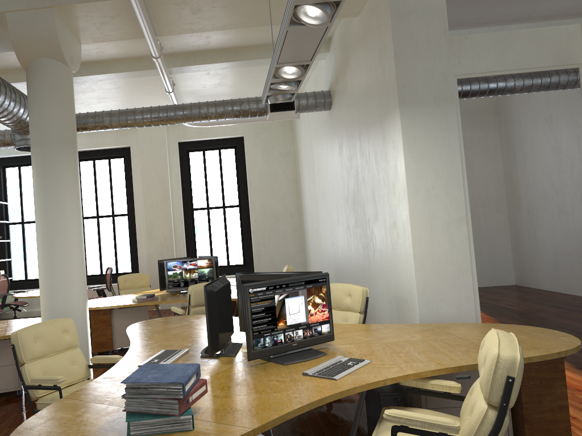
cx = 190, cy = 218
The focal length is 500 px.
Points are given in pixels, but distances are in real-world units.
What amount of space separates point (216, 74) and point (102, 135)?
4335 mm

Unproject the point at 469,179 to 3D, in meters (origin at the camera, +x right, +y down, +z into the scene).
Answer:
(6.42, -0.90, 11.61)

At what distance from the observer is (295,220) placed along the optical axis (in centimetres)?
1185

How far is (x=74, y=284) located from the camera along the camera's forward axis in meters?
5.49

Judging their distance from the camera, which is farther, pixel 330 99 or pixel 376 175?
pixel 330 99

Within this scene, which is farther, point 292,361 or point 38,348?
point 38,348

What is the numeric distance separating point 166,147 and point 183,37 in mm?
4902

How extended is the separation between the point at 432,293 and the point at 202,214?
14794mm

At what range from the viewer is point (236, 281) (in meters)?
4.37

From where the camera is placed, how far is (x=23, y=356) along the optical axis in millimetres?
3923

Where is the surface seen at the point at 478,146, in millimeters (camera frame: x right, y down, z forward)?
(6653, -1645, 11622)

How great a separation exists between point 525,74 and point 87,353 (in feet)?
24.7

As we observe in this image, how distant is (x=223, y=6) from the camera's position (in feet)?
18.2

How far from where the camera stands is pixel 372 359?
332 centimetres

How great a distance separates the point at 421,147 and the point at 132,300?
14.7 feet

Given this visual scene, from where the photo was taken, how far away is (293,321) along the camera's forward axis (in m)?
3.53

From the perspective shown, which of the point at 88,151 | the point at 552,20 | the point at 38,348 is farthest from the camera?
the point at 88,151

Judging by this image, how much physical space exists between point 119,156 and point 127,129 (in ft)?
2.37

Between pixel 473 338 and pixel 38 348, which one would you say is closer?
pixel 473 338

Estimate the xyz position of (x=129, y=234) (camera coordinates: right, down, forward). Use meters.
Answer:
(-1.49, 0.40, 12.41)

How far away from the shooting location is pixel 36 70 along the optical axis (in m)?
5.53

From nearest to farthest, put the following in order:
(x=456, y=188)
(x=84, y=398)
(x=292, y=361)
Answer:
(x=84, y=398)
(x=292, y=361)
(x=456, y=188)

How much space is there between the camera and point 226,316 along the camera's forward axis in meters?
3.91
